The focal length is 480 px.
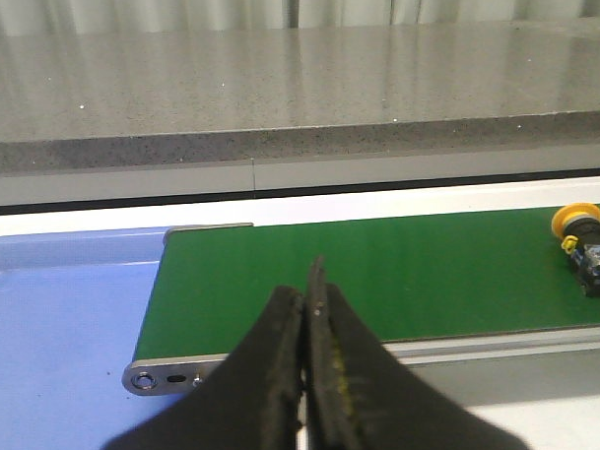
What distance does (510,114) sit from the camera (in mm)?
584

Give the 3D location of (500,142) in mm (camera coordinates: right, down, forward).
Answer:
(250, -104, 601)

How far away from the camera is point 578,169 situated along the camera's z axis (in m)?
0.646

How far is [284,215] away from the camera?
0.582 m

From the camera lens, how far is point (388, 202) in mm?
601

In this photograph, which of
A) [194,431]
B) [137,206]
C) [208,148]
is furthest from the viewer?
[137,206]

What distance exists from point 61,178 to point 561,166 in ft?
2.086

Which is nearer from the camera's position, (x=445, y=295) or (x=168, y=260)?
(x=445, y=295)

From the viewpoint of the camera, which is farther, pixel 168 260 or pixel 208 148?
pixel 208 148

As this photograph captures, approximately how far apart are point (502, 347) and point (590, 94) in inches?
18.75

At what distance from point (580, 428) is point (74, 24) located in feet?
3.895

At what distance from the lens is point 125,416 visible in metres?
0.357

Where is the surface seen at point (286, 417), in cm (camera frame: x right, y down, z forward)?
(-0.2, 2.8, 7.2)

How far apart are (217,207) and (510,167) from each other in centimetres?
38.5

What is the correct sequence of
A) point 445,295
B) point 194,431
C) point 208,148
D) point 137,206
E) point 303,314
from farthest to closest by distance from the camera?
point 137,206 → point 208,148 → point 445,295 → point 303,314 → point 194,431

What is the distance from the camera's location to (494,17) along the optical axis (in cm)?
113.5

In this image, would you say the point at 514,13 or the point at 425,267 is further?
the point at 514,13

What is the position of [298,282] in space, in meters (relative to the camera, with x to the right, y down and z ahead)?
(-0.001, 0.044, 0.375)

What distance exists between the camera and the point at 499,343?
327 millimetres

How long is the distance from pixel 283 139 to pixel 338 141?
0.220 ft

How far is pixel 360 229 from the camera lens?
432mm

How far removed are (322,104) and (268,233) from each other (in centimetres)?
27.3

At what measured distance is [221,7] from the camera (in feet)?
3.534
